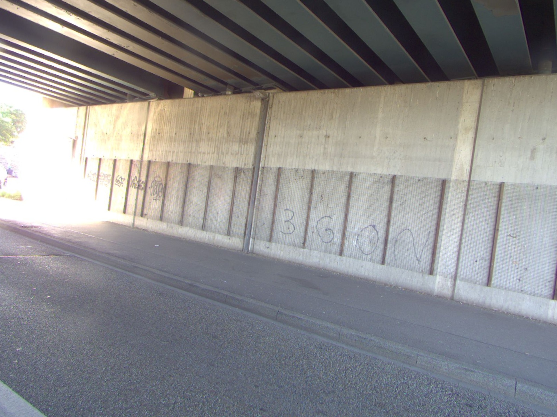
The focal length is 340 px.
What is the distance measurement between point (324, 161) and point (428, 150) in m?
2.52

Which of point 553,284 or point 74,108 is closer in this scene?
point 553,284

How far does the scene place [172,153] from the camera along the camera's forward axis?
12122mm

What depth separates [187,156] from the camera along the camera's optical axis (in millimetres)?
11679

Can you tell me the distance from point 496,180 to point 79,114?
16.3 metres

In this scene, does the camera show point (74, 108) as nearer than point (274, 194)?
No

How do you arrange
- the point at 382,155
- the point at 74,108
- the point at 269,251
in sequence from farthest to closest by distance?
the point at 74,108, the point at 269,251, the point at 382,155

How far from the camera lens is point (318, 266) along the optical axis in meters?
8.67

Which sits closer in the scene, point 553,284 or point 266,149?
point 553,284

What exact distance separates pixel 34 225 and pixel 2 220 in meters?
1.19

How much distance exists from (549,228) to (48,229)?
12.4 metres

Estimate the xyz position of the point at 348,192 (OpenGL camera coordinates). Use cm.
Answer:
(173, 38, -838)

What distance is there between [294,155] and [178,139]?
4.75 metres

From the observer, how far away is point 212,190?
10.9 meters

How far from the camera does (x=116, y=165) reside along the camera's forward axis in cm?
1385

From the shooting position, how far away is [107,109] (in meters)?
14.5

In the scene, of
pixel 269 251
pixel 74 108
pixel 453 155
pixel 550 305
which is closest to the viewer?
pixel 550 305

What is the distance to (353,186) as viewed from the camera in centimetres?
832

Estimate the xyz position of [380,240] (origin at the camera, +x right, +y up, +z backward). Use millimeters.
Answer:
(2362, -725, -7862)

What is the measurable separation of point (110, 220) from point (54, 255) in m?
6.46

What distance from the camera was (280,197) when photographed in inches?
372

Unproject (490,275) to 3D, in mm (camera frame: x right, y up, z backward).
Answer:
(4197, -1278, -6606)

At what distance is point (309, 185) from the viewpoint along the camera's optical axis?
29.6 ft
